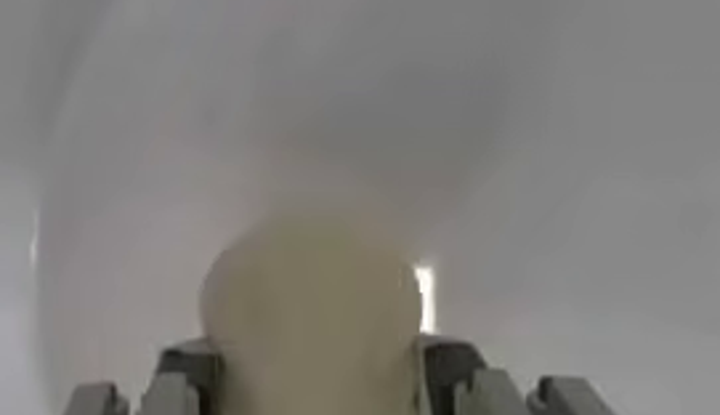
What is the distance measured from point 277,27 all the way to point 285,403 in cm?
9.8

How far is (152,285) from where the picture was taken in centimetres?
24.8

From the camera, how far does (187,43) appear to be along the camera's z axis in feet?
0.762

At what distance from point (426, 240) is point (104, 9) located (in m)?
0.112

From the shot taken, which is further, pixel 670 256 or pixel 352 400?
pixel 670 256

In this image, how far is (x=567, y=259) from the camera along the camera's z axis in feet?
0.836

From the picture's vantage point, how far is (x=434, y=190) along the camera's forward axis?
9.80 inches

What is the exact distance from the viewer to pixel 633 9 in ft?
0.784

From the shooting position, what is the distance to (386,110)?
0.798ft

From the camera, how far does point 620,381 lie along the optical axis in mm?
263

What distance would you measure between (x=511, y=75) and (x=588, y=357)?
84mm

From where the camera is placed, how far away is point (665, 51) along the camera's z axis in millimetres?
242

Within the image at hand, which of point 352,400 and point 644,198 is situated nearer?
point 352,400

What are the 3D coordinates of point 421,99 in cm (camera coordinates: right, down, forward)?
(1.6, -3.0, 24.3)

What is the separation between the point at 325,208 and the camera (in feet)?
0.814

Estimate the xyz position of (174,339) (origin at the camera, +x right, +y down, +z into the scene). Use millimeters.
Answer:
(-54, 38, 252)

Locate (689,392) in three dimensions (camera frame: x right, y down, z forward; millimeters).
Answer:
(94, 53, 264)

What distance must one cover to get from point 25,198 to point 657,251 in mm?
182

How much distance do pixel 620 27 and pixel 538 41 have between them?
2.2cm

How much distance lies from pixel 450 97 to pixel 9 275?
5.50 inches

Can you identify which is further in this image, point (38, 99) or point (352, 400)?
point (38, 99)
